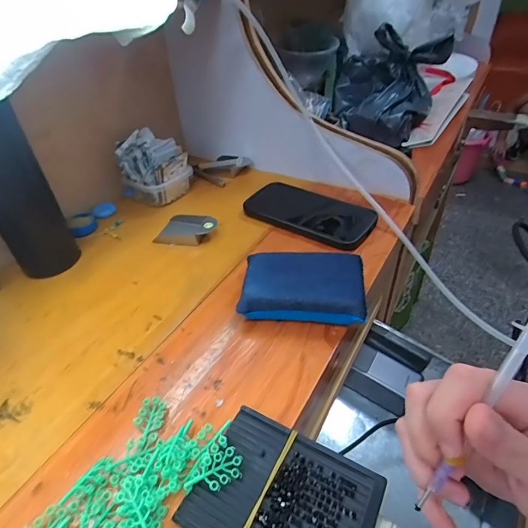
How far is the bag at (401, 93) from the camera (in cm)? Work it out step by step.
Edge pixels: (392, 25), (352, 132)
Real size ≈ 19.6 cm
Apparent size = √((392 − 352)² + (132 − 25)²) = 114 px
Focal length ≈ 380 px
Depth = focal length × real size / apparent size = 380 × 19.6 / 114 = 65.3 cm
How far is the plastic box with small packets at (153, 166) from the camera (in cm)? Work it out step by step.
Edge pixels: (148, 128), (148, 204)
Real size ≈ 10.5 cm
Apparent size = 204 − 128 = 76 px
Depth = focal length × real size / apparent size = 380 × 10.5 / 76 = 52.5 cm
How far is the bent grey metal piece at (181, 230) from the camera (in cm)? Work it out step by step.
Edge pixels: (153, 242), (217, 221)
Real size ≈ 8.3 cm
Apparent size = √((217 − 153)² + (242 − 221)²) = 67 px
Depth = focal length × real size / apparent size = 380 × 8.3 / 67 = 47.1 cm
